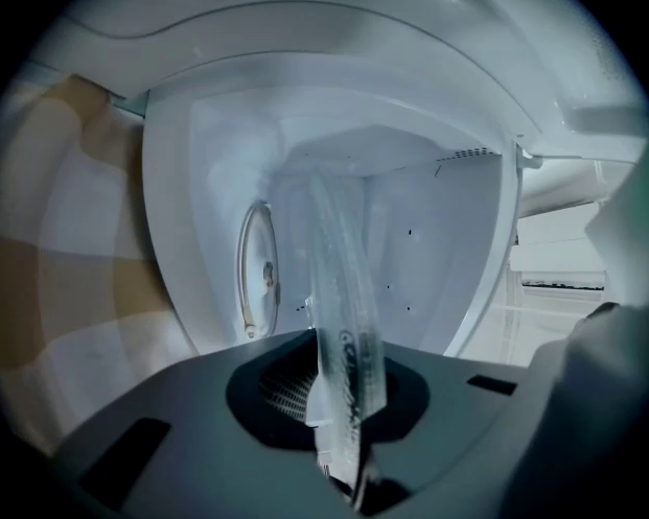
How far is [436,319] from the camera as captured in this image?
0.471 ft

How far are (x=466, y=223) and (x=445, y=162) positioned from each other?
5.8 cm

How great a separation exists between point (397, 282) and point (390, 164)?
170 millimetres

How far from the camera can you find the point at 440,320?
0.14 metres

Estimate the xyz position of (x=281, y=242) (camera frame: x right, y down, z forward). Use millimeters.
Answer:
(-83, -32, 298)

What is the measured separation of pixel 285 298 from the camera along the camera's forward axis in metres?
0.32

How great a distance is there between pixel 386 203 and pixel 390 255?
0.284 feet

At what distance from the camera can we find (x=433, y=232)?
0.486 ft

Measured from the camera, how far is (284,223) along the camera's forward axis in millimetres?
289

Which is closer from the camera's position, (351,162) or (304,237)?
(351,162)

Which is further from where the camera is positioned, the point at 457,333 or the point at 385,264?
the point at 385,264

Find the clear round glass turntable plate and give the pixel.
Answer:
(341, 295)

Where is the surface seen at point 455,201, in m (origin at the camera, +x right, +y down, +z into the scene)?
(0.114, -0.051, 0.109)

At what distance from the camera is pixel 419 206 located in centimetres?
16.4

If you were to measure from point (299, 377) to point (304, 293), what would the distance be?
0.26 meters

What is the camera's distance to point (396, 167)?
0.584ft

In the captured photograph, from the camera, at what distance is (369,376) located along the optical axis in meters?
0.06
